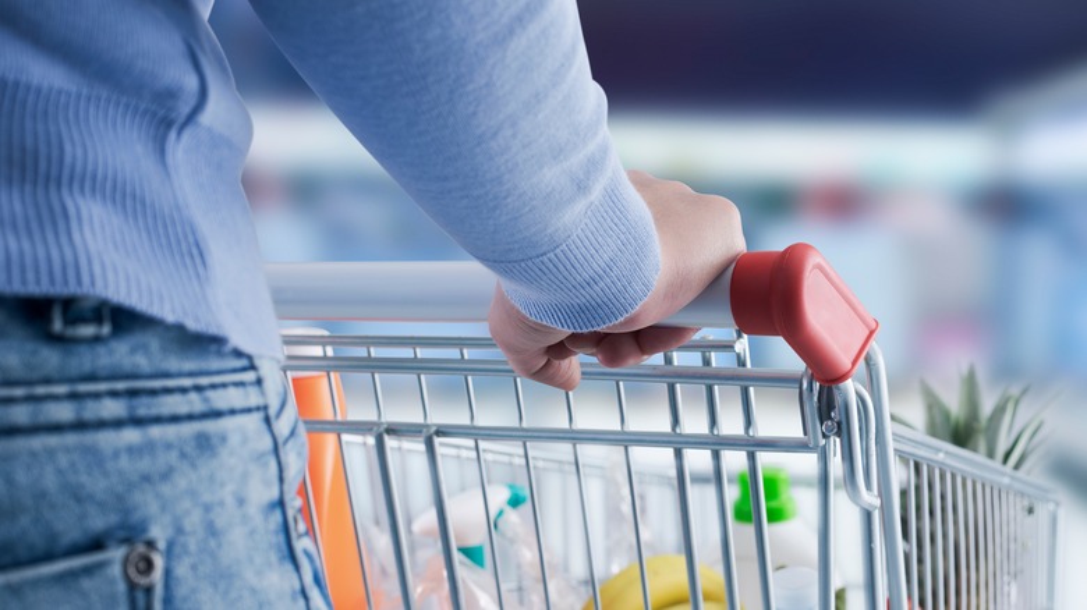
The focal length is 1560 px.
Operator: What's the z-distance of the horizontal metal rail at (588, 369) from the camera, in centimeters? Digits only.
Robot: 88.9
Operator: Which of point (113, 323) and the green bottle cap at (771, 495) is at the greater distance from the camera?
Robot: green bottle cap at (771, 495)
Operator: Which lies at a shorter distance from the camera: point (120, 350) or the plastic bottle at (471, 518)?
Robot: point (120, 350)
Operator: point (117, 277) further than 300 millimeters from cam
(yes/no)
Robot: Yes.
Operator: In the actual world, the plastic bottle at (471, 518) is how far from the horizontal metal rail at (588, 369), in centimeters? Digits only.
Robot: 48.4
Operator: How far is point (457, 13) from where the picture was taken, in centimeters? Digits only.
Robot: 57.7
